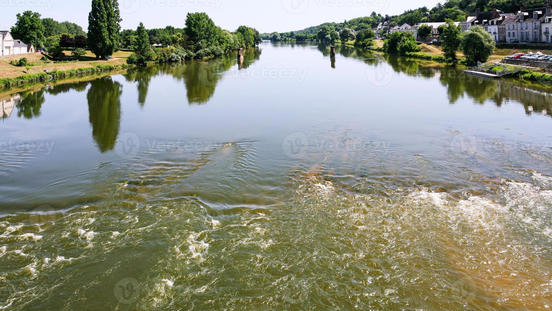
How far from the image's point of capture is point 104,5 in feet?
194

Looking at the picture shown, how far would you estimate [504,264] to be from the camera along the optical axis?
8.89 meters

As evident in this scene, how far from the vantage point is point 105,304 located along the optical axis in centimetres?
788

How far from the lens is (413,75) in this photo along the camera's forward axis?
149 ft

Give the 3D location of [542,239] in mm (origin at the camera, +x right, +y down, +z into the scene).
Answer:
(7080, 2237, 9859)

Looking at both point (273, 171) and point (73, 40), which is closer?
point (273, 171)

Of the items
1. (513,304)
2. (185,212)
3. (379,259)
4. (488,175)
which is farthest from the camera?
(488,175)

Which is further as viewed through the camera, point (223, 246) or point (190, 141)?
point (190, 141)

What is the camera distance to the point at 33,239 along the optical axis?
1008cm

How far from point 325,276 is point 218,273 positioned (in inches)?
98.3

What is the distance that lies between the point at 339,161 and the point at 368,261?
7.10 m

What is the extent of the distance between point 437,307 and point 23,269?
9.45 meters

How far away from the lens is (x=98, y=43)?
59.5 meters

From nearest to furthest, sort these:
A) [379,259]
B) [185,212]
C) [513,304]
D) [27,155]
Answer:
[513,304] → [379,259] → [185,212] → [27,155]

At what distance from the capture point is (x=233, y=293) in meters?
8.16

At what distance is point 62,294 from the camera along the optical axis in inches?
320

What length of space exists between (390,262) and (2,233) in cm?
1054

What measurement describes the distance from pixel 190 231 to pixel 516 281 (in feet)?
26.6

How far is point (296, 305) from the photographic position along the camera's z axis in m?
7.85

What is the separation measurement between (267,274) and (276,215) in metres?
2.75

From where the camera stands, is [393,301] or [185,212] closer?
[393,301]

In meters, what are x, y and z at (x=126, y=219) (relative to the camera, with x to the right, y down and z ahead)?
(-4.46, 1.91, 11.08)

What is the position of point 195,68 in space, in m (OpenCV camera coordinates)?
(-12.66, -13.55, 58.00)
